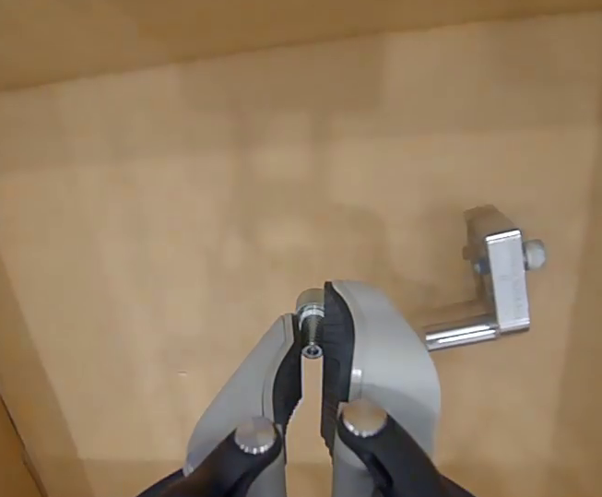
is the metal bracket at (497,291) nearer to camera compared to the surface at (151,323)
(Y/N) Y
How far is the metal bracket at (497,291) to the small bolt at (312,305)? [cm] 5.8
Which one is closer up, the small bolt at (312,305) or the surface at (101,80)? small bolt at (312,305)
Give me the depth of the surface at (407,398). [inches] 3.9
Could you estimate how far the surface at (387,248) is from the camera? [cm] 16.0
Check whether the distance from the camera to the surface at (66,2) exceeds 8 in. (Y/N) N
